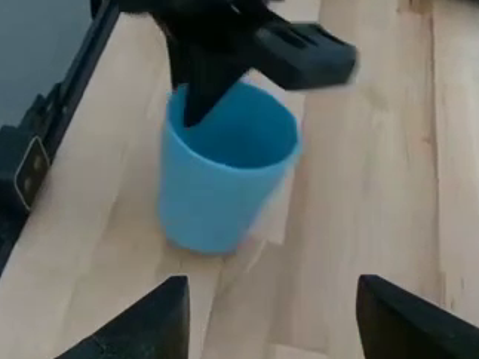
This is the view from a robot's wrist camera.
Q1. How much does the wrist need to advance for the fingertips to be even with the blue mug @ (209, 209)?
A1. About 0.189m

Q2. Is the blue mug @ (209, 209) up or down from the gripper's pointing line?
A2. Down

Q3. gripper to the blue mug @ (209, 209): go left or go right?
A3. Left

